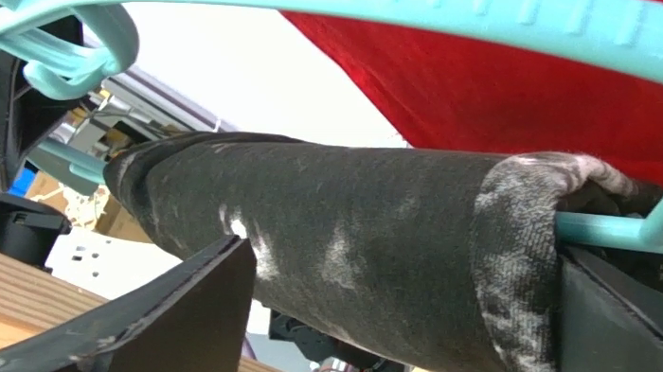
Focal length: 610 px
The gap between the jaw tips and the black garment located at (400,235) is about 0.5 centimetres.
